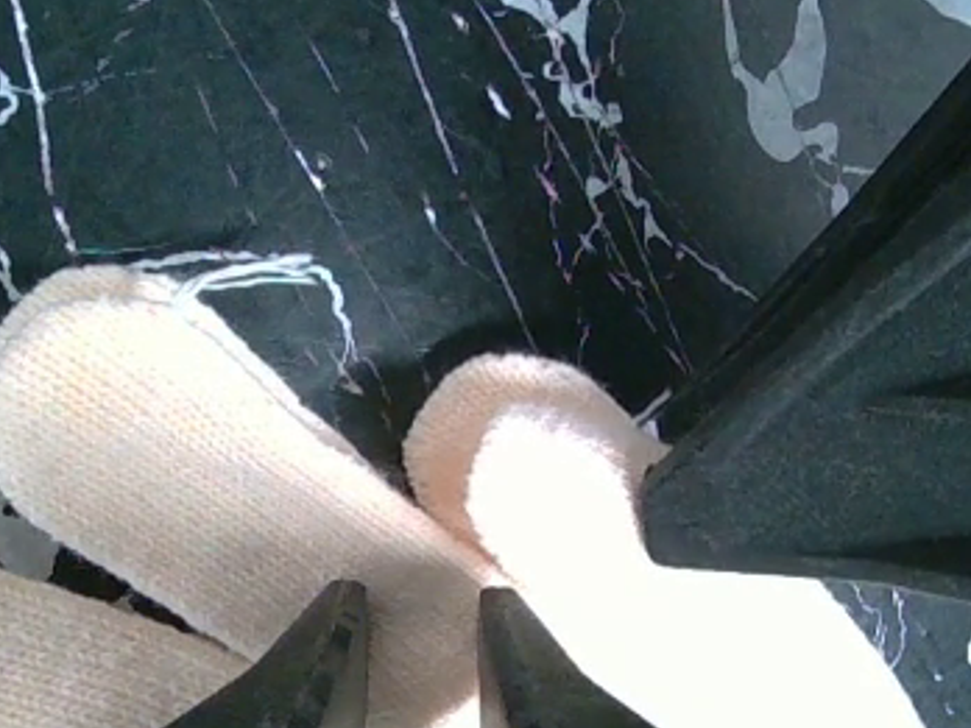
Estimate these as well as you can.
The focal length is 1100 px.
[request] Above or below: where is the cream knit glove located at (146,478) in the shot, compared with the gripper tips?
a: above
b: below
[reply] a
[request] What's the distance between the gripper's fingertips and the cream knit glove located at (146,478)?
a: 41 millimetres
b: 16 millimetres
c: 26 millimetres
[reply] a
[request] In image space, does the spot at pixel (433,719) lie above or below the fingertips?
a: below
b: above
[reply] a
